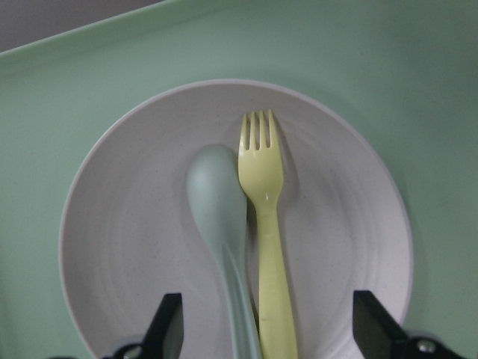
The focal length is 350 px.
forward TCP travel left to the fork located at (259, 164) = 44 mm.
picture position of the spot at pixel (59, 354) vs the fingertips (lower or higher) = Lower.
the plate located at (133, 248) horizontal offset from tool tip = 80 mm left.
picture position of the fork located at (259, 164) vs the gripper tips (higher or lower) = Higher.
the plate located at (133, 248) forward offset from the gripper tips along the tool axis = 59 mm.
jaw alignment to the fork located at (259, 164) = 2 mm left, 63 mm up.
